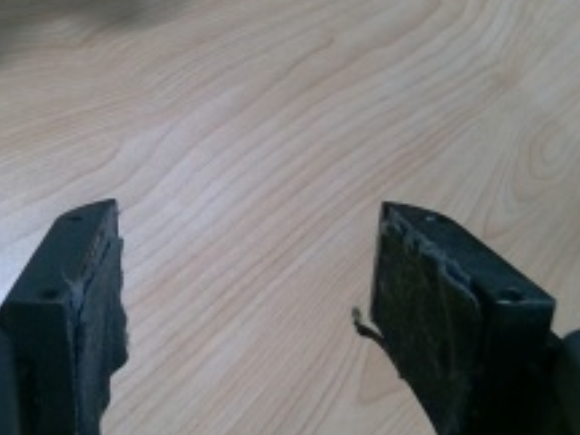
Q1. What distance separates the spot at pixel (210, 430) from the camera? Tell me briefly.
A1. The distance between the lens and the spot at pixel (210, 430) is 0.181 m.

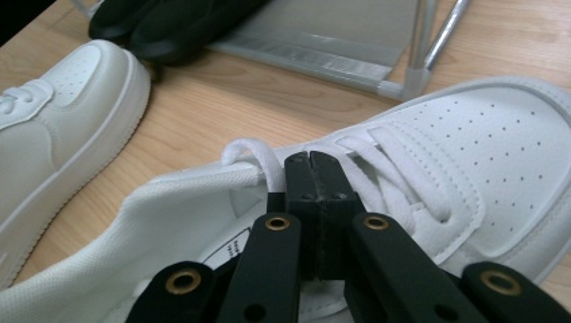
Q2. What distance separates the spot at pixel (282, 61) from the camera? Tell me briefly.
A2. The distance between the lens and the spot at pixel (282, 61) is 0.258 m.

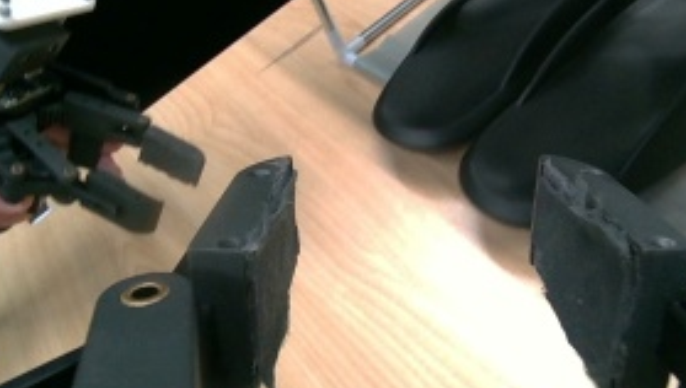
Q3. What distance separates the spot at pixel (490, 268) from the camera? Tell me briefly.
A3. The distance between the lens and the spot at pixel (490, 268) is 0.309 m.

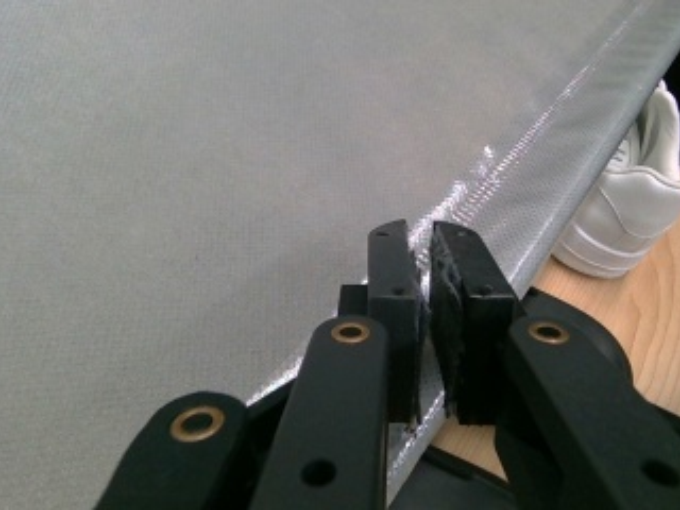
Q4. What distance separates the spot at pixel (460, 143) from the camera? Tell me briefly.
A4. The distance between the lens and the spot at pixel (460, 143) is 0.165 m.

